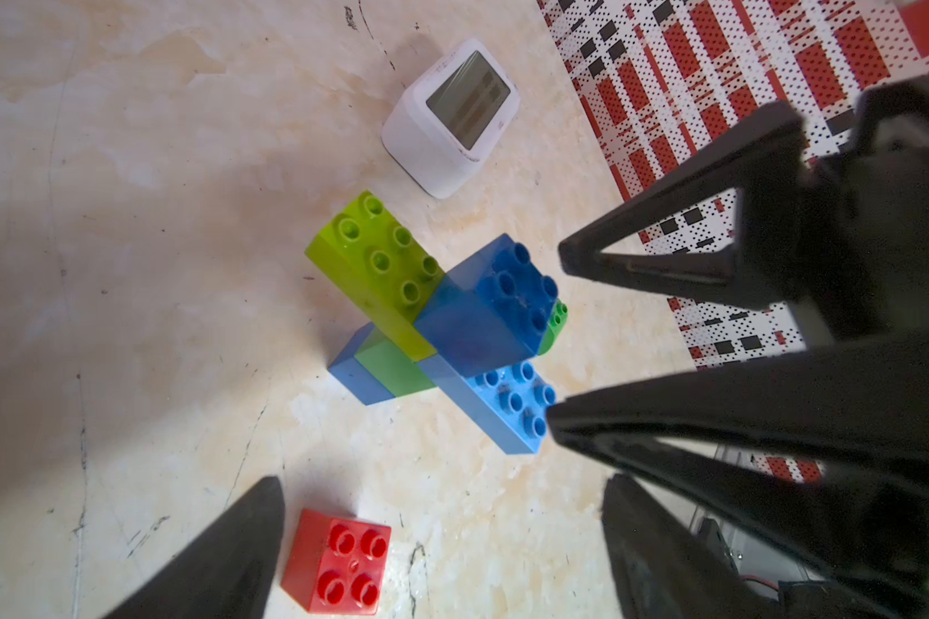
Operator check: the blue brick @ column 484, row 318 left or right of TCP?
Right
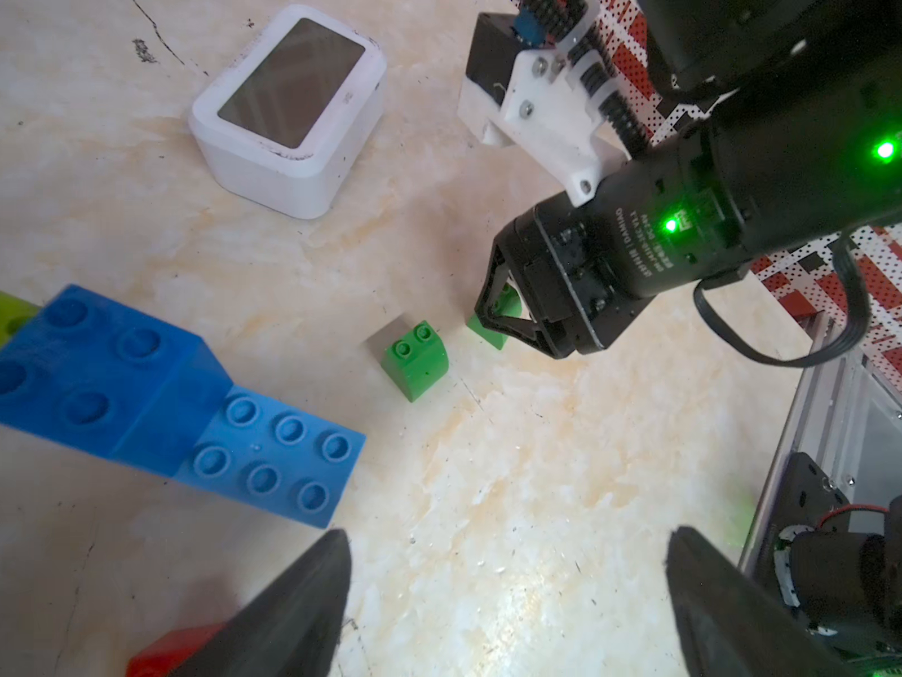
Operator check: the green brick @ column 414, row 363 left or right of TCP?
Left
